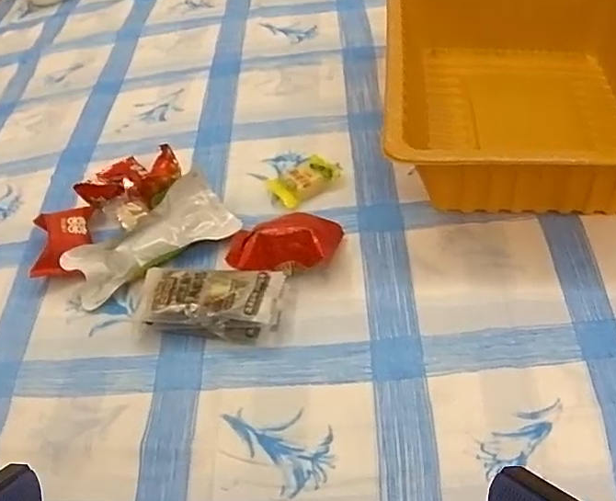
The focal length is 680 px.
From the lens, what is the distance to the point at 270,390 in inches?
14.34

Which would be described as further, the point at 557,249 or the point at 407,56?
the point at 407,56

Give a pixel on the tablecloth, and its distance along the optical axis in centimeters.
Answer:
[359,407], 35.0 centimeters

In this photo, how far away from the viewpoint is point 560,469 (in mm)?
309

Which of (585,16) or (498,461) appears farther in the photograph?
(585,16)

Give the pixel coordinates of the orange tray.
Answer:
(543,150)

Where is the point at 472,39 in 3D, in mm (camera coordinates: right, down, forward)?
(147, -189, 586)

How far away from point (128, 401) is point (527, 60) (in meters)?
0.440

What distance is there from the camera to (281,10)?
2.291ft

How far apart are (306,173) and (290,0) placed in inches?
12.91

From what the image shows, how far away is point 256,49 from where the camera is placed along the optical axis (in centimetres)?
64.3

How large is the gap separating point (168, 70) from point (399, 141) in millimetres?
321

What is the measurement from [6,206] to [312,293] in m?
0.275

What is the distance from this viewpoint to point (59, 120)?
0.604 metres

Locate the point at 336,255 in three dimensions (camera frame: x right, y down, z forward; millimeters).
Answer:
(18, 3, 431)

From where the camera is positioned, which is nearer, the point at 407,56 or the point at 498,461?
the point at 498,461

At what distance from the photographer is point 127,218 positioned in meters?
0.465

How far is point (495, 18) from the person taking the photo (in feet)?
1.880

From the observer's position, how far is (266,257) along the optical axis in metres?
0.410
